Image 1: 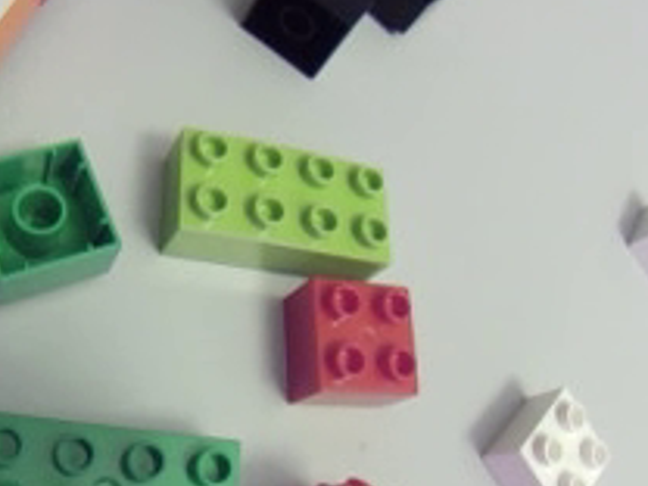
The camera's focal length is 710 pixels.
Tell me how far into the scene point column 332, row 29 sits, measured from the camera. It's about 22.7 centimetres away.
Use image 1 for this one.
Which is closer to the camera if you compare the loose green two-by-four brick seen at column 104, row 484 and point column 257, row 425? Pretty sure it's the loose green two-by-four brick seen at column 104, row 484.
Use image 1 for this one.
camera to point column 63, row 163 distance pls Roughly 17.2 centimetres from the viewpoint.
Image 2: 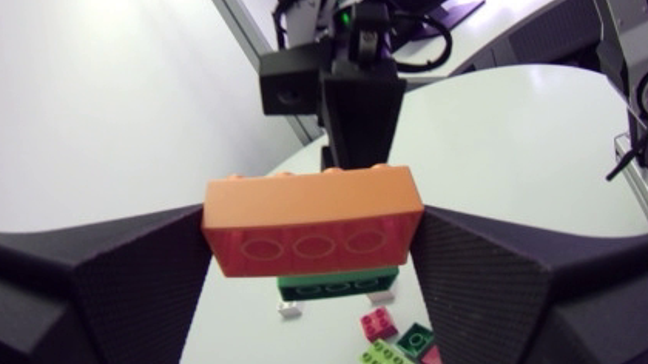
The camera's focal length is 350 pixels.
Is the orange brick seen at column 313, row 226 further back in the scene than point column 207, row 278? No
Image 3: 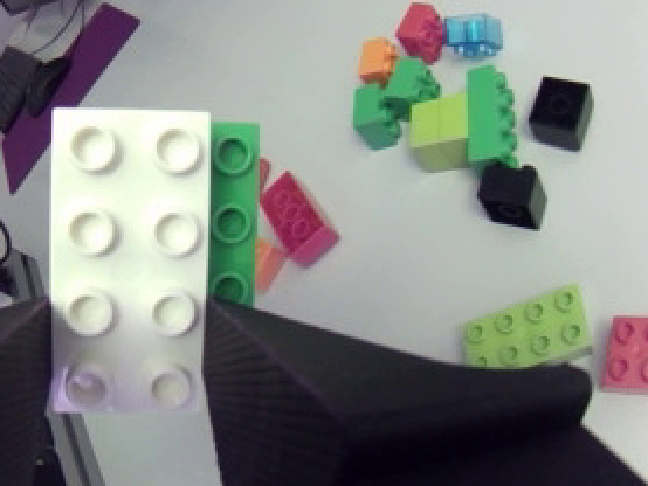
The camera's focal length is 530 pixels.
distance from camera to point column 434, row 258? 31.1 centimetres from the camera.
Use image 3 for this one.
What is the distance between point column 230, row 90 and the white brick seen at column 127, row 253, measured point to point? I get 42.7 centimetres.
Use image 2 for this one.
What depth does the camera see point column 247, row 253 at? Maybe 10.8 centimetres.
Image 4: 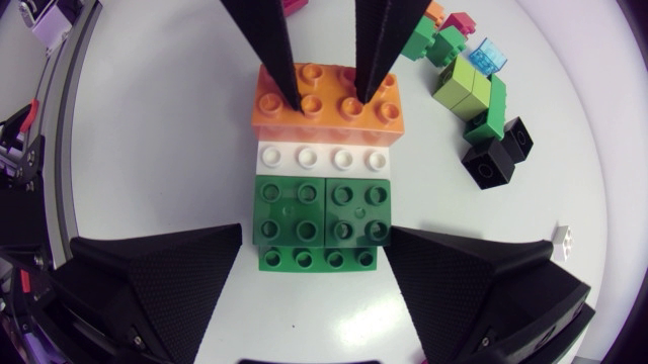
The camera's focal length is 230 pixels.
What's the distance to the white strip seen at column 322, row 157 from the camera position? About 10.3 centimetres.
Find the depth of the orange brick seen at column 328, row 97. Estimated at 9.0 centimetres.
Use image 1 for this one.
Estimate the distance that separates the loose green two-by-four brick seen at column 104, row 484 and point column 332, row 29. It's about 15.8 centimetres.
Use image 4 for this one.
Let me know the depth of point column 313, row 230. I'd estimate 9.6 centimetres.
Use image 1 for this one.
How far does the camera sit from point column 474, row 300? 23.9 centimetres from the camera.
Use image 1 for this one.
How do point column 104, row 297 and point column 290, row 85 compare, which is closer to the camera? The nearer one is point column 104, row 297.
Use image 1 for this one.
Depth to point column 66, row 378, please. I'd say 16.7 centimetres.
